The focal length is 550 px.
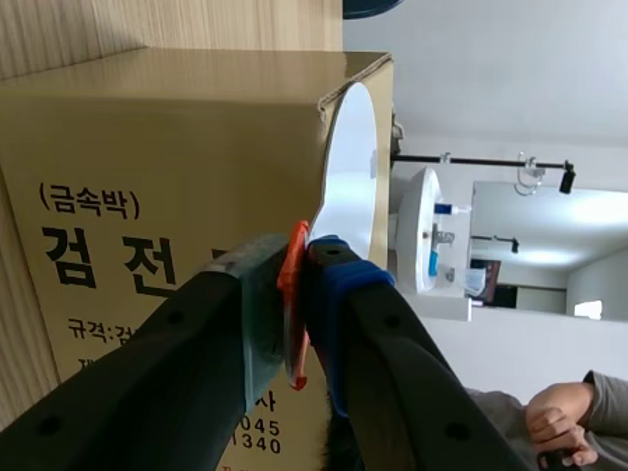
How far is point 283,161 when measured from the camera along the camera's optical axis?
136mm

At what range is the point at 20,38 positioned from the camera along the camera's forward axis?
0.566 ft

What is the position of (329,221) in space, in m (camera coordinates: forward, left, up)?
(0.141, -0.004, 0.004)

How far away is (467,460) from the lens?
6.1cm

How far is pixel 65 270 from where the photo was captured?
17.5 cm

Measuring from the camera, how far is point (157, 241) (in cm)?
15.9

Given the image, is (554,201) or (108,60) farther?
(554,201)

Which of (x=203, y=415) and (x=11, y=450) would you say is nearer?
(x=11, y=450)

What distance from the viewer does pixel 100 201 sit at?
0.521ft

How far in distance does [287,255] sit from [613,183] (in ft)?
9.056

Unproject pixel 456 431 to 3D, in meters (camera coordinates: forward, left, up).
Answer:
(0.066, -0.018, -0.024)

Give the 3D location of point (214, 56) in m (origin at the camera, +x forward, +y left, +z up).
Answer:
(0.205, 0.037, 0.066)

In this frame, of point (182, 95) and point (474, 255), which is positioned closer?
point (182, 95)

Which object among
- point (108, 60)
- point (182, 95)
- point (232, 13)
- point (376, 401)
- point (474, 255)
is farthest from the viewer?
point (474, 255)

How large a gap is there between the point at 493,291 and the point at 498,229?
32.2cm

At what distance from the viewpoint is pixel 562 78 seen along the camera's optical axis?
198.1cm

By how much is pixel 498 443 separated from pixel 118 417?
4.6 cm

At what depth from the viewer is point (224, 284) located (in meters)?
0.099

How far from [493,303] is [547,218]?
0.513 meters

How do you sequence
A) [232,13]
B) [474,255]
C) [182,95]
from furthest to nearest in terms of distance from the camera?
[474,255] → [232,13] → [182,95]

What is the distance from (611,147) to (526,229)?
56.5cm

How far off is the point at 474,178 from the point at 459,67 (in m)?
0.756

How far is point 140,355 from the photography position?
3.08 inches
